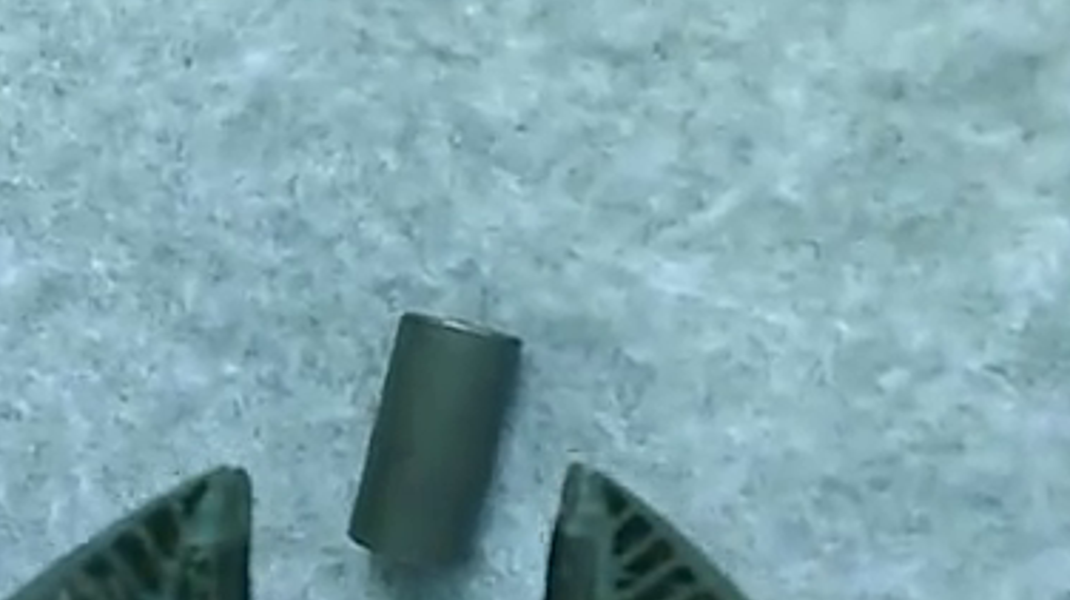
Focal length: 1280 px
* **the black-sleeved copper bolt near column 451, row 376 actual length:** 3.5cm
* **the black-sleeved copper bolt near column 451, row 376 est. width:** 1.8cm
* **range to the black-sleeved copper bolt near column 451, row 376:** 17.8cm
